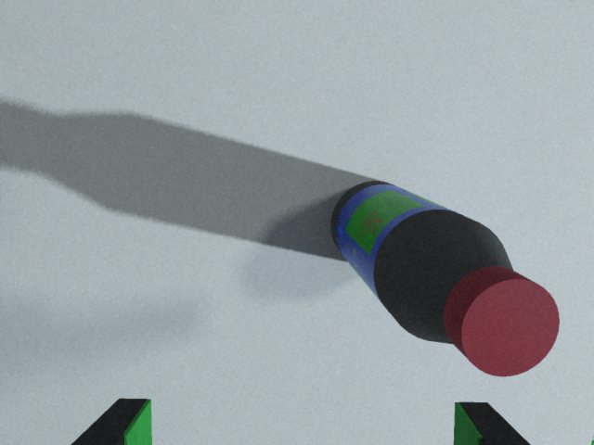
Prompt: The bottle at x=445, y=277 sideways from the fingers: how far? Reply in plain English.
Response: For the fingers to line up with the bottle at x=445, y=277, the hand should shift 1.8 inches right.

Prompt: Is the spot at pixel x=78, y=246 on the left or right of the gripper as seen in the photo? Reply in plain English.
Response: The side of the gripper that the spot at pixel x=78, y=246 is on is the left.

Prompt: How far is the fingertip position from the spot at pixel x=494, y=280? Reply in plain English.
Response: Distance from the claw tips to the spot at pixel x=494, y=280 is estimated at 2.8 inches.

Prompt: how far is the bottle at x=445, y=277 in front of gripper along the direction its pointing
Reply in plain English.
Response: For the fingertips to be even with the bottle at x=445, y=277, the arm must advance 1.9 inches.

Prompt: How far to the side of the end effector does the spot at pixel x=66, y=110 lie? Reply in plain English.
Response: The lateral move that lines the hand up with the spot at pixel x=66, y=110 is 4.6 inches left.

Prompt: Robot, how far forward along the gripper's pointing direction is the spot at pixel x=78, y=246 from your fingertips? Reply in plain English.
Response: Looking down the gripper's axis, the fingertips are behind the spot at pixel x=78, y=246 by 6.0 inches.

